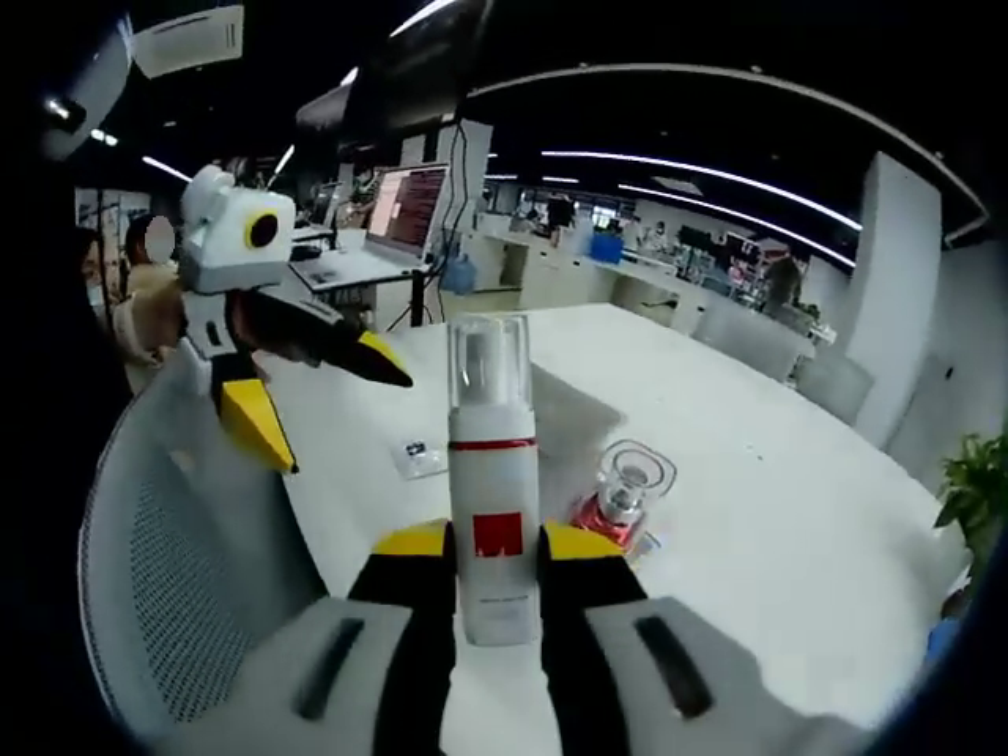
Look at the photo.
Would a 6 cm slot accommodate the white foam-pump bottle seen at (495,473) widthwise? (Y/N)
Y
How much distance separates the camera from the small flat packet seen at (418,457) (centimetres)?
around 36.5 cm
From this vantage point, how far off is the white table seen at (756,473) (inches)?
around 15.4 in
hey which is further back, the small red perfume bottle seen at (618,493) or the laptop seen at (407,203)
the laptop
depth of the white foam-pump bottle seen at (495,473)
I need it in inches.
around 3.8 in
